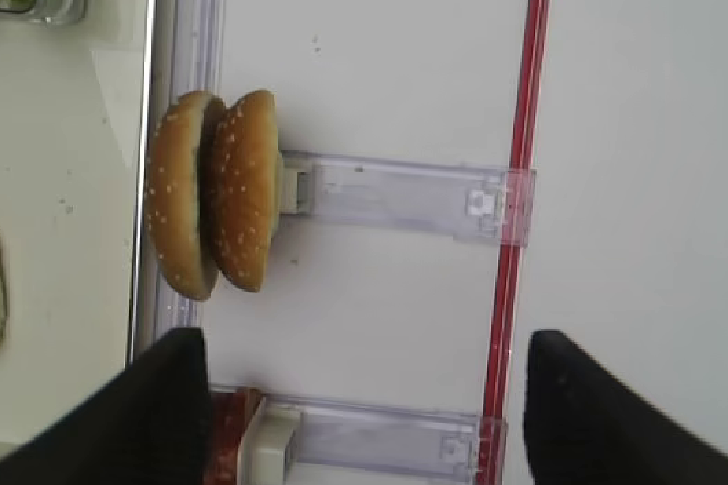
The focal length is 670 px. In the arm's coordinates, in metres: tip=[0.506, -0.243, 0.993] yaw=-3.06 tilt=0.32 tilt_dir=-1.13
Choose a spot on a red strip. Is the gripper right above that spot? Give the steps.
Red strip: at (491, 458)
Where the gripper would land: (416, 225)
Error right in the picture ≈ 0.040 m
Error up in the picture ≈ -0.121 m
Picture right, in the arm's axes = (cos(yaw), sin(yaw)) = (cos(-3.06), sin(-3.06)) = (-0.997, -0.082)
Picture up, in the arm's axes = (-sin(yaw), cos(yaw)) = (0.082, -0.997)
Move = error right × picture right + error up × picture up = 0.040 × (-0.997, -0.082) + (-0.121) × (0.082, -0.997) = (-0.050, 0.117) m
Goal = tip + move = (0.506, -0.243) + (-0.050, 0.117) = (0.456, -0.126) m
Distance to move = √((-0.050)² + 0.117²) = 0.127 m
Lined up (within 0.02 m)? 0.127 ≥ 0.02, so no
